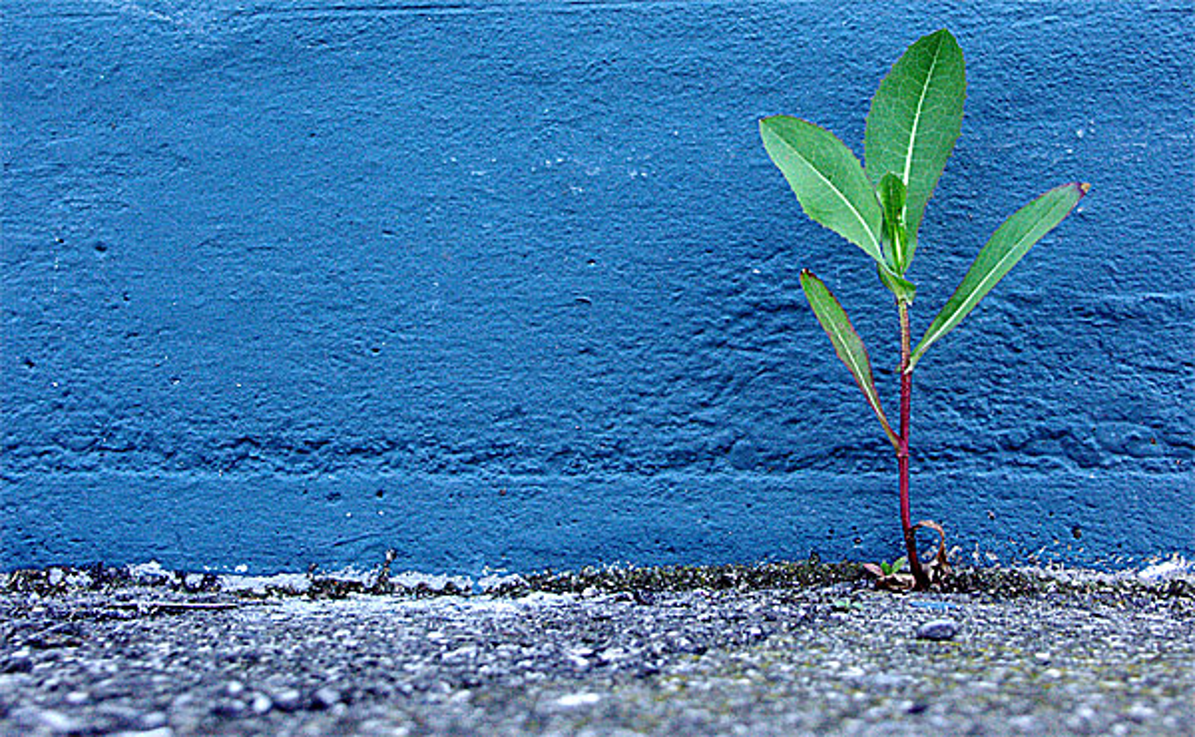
1. I need to know which of the green leaf at x=917, y=122 and the surface at x=702, y=415 is farther from the camera.
The surface at x=702, y=415.
2. Is the plant stem at x=905, y=451 nearer to the camera than the surface at x=622, y=112, or the other way round?
Looks like the plant stem at x=905, y=451.
3. Could you estimate how far the surface at x=58, y=88 is from the camera?
About 24.5 cm.
4. I'd like the distance from the camera to the surface at x=369, y=439.
Roughly 23.3 cm from the viewpoint.
5. Say how far the green leaf at x=917, y=122 is from the plant stem at x=905, y=451.
I'd say 7.6 cm.
